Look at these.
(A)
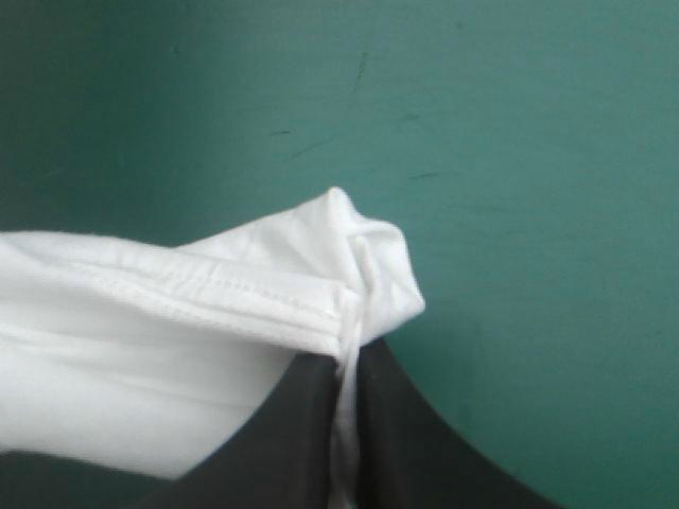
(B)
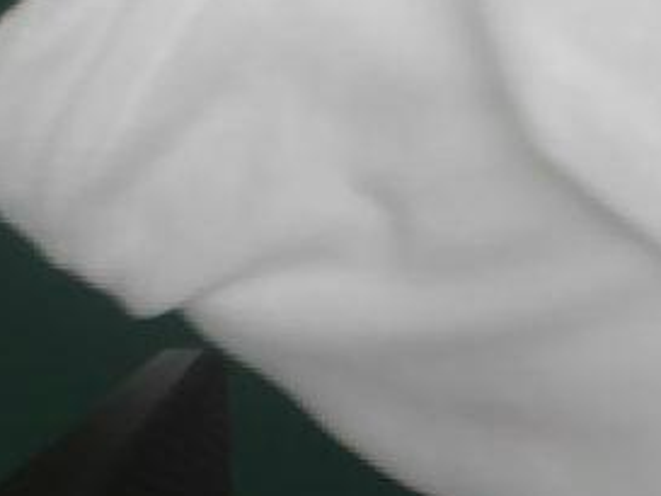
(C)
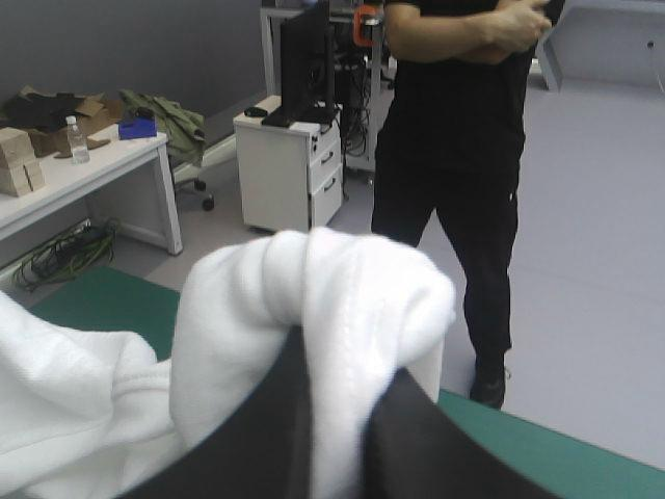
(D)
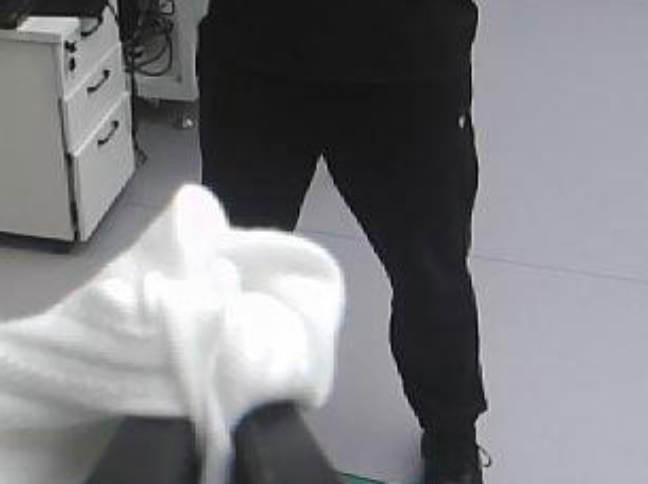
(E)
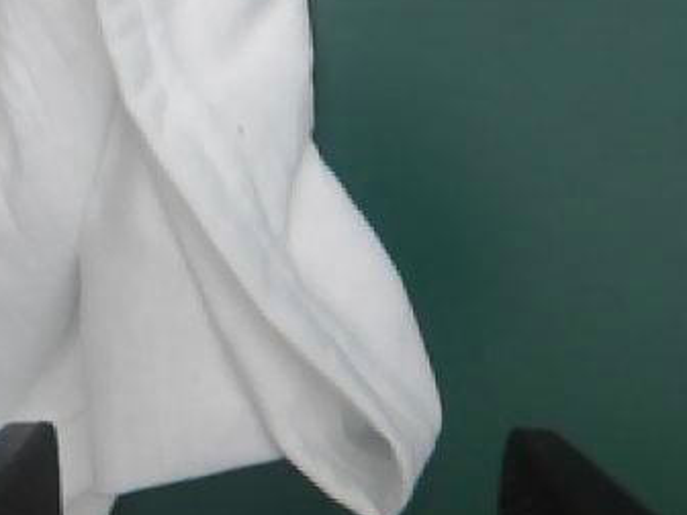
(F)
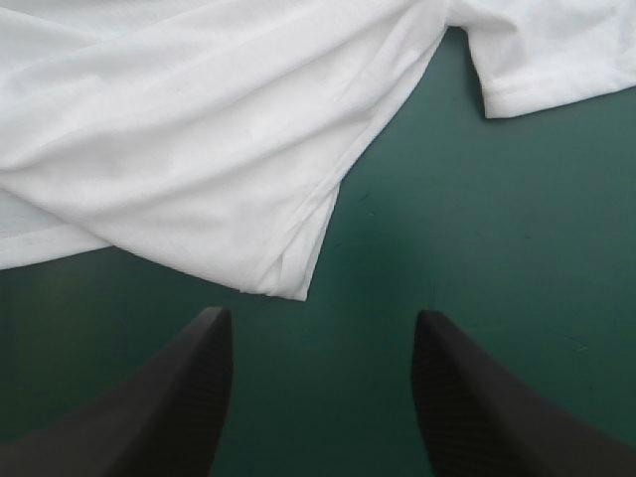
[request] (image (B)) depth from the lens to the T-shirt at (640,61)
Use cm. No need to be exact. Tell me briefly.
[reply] Maybe 23cm.
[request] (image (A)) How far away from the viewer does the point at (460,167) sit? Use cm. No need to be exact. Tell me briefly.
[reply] Its depth is about 18cm.
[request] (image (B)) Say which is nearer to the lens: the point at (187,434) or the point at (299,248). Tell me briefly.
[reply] Looks like the point at (187,434).
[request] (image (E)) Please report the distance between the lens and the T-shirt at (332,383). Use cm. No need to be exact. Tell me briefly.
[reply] About 24cm from the camera.
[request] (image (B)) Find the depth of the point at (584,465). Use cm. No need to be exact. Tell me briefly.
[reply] 24cm or so.
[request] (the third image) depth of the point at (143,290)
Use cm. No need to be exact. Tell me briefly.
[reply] I'd estimate 101cm.
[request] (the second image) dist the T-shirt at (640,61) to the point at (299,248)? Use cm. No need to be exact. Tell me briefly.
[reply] My estimate is 9cm.
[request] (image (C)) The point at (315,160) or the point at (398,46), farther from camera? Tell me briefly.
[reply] The point at (315,160).
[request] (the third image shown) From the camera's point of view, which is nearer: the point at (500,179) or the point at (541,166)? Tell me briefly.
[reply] The nearer one is the point at (500,179).
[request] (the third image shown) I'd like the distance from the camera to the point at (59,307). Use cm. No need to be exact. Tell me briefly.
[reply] Estimated at 98cm.
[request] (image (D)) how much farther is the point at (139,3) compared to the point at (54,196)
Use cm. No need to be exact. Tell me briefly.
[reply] Approximately 82cm.
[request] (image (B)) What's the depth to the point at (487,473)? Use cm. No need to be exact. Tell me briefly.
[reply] Its depth is about 25cm.
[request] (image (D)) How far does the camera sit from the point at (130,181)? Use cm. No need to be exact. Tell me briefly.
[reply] I'd say 290cm.
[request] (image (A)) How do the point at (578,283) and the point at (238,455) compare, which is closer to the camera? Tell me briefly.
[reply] Looks like the point at (238,455).
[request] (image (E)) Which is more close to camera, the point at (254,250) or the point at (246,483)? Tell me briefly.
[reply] I'd say the point at (254,250).
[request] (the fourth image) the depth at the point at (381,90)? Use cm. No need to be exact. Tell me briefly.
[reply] Close to 139cm.
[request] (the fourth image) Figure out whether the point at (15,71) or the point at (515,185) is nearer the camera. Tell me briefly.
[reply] The point at (15,71).
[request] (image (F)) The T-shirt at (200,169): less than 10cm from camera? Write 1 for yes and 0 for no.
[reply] 0
